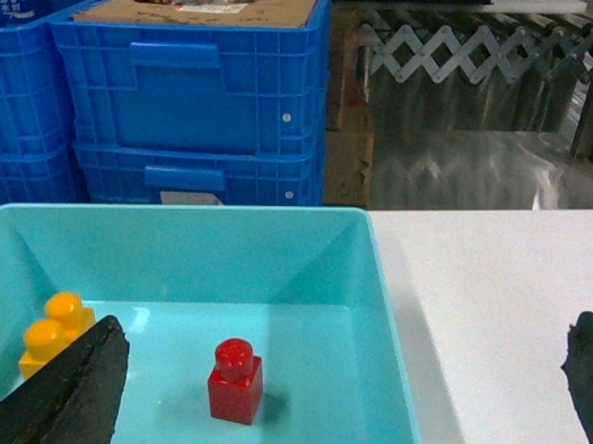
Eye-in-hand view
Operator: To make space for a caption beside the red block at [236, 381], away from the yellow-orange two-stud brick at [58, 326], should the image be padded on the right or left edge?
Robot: right
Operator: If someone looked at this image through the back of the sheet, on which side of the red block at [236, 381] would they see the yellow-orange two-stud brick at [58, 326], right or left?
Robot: right
